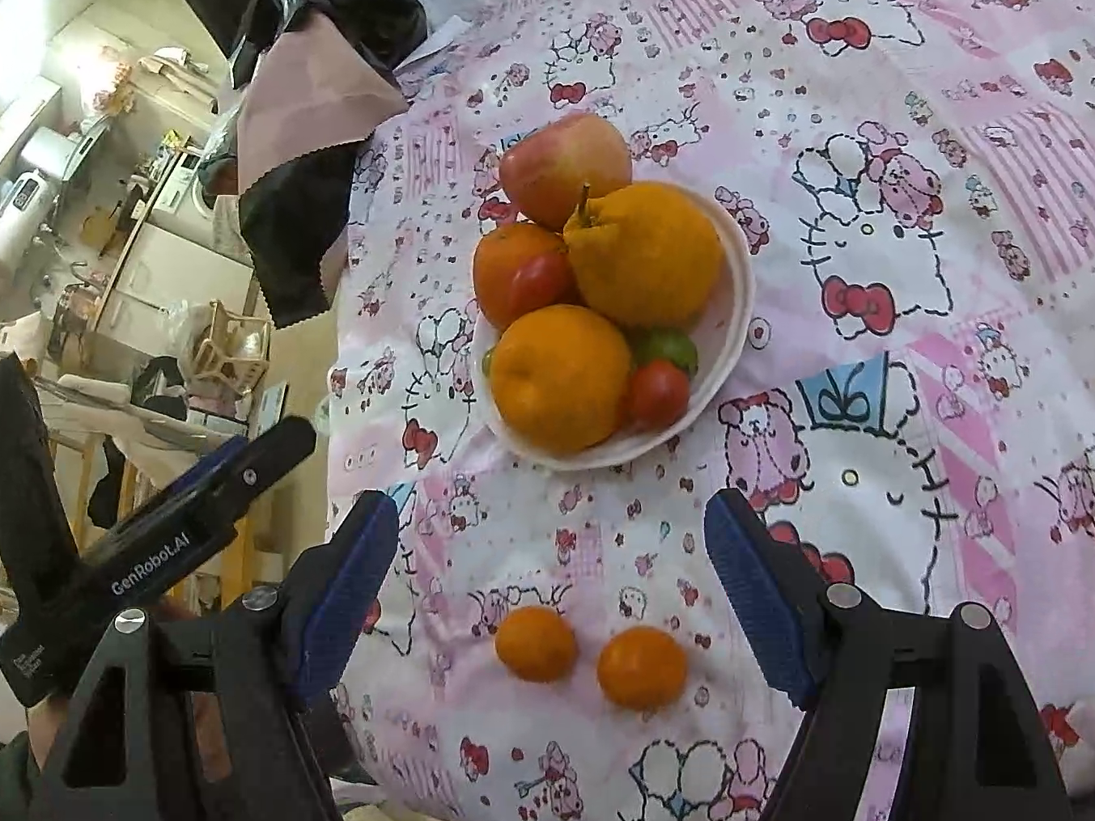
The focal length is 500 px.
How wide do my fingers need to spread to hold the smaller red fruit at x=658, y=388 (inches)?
The smaller red fruit at x=658, y=388: about 1.2 inches.
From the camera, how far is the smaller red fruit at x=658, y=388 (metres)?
It's about 0.240 metres away.
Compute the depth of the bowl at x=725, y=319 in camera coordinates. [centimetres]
About 26.1 centimetres.
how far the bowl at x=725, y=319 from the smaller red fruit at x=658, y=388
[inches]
About 2.4 inches.
